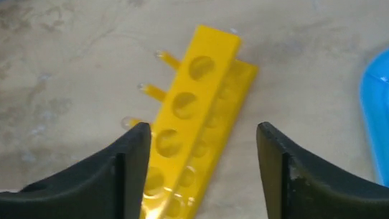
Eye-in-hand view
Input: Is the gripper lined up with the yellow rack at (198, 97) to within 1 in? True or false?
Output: False.
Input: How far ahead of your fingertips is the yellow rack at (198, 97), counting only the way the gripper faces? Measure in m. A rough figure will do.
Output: It's 0.07 m.
